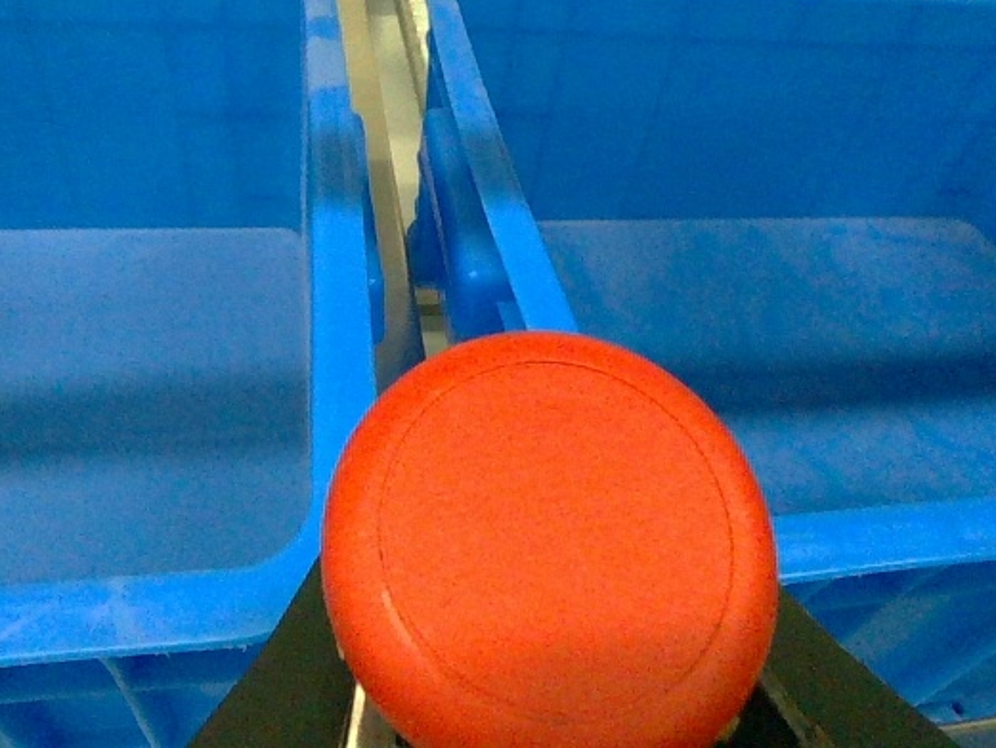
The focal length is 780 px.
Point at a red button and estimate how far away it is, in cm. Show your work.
Position in the image: (549, 557)
Endpoints: (325, 540), (771, 540)
Apparent span = 771 − 325 = 446 px
Physical span ≈ 3.6 cm
Distance from the camera = focal length × physical span / apparent span = 780 × 3.6 / 446 = 6.3 cm
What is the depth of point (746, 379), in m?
0.43
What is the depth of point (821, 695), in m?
0.06
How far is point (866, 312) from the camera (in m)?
0.48
